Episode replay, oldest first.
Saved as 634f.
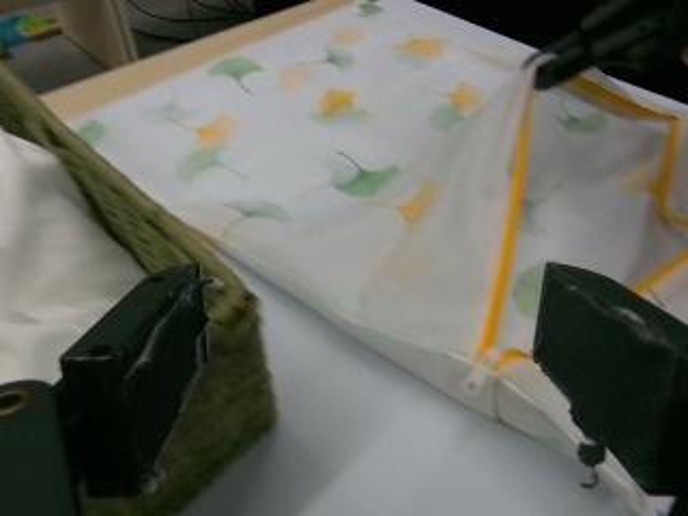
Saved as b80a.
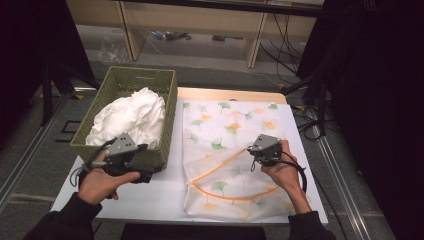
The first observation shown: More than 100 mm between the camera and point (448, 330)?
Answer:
Yes.
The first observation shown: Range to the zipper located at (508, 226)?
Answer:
351 mm.
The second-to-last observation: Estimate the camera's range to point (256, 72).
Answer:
485 mm.
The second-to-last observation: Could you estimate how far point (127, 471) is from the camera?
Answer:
69 mm.
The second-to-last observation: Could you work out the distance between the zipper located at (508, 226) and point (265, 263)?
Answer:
181 mm.
